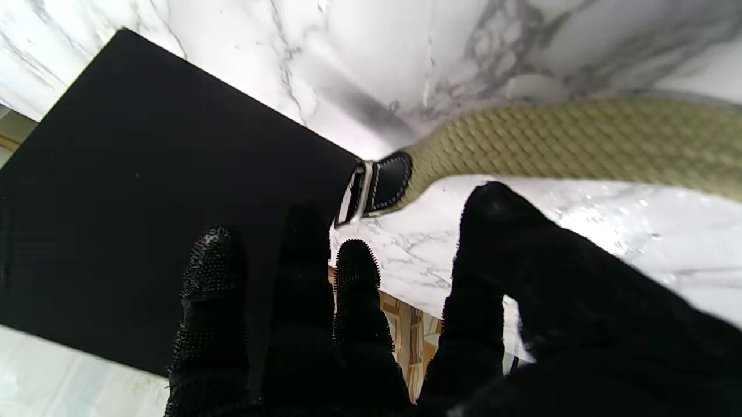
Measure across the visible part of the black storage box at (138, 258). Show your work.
Real size ≈ 14.3 cm
Opposite edges: (92, 353), (224, 83)
Size in pixels = √((224 - 92)² + (353 - 83)²) = 301 px
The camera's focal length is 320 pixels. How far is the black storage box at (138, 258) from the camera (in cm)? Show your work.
Distance = focal length × real size / size in pixels = 320 × 14.3 / 301 = 15.2 cm
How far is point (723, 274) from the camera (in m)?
0.177
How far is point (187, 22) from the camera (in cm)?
14.4
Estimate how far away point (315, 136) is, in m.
0.190
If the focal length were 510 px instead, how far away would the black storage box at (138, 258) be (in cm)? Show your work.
Distance = focal length × real size / size in pixels = 510 × 14.3 / 301 = 24.2 cm
